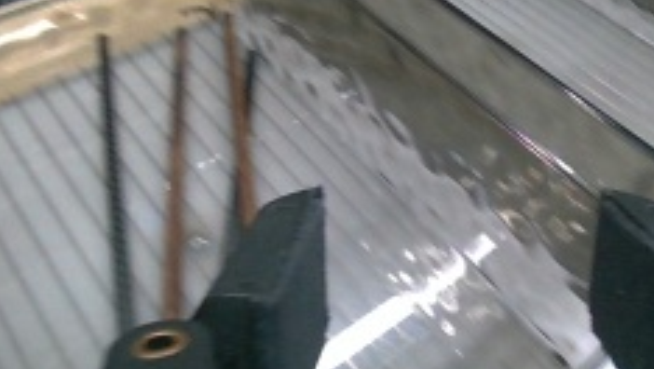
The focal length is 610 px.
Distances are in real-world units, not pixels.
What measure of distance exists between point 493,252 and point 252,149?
11.0 centimetres

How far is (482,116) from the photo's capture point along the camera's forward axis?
17.9 cm

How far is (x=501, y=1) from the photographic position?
33.1cm

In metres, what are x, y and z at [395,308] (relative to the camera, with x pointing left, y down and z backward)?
(-0.025, 0.045, -0.217)

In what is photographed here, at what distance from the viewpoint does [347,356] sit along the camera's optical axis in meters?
0.206

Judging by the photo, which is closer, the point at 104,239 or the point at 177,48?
the point at 104,239

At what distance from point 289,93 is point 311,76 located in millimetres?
22

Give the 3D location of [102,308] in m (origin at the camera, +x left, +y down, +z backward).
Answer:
(0.077, 0.043, -0.220)

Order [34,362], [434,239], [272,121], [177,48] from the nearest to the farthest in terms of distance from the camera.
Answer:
[34,362]
[434,239]
[272,121]
[177,48]

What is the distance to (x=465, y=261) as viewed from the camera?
227 mm

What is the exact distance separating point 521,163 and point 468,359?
2.91 inches

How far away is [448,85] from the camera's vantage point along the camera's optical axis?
18.6 cm

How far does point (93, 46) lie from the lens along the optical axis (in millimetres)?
295

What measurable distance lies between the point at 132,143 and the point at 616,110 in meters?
0.221

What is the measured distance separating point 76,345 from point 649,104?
26.7cm

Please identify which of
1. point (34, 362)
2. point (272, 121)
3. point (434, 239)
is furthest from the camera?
point (272, 121)

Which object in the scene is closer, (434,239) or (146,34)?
(434,239)

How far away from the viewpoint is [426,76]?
194mm

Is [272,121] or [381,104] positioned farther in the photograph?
[272,121]

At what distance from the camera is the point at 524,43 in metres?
0.309

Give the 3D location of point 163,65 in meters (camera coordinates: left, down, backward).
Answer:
(0.074, -0.055, -0.295)

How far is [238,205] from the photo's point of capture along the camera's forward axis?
244 mm

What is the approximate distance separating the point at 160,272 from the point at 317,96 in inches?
3.89
